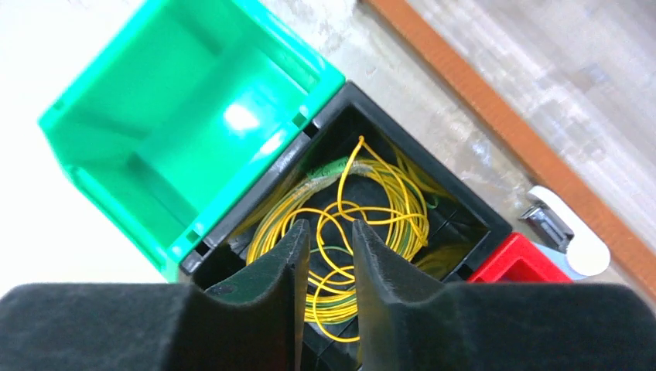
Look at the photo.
How far ahead of the fingertips, along the approach axis, is the green bin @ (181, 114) in centimetres? Leave out the unit.
Answer: 13.6
Does the green bin sit on the left-hand side of the gripper in this picture?
Answer: yes
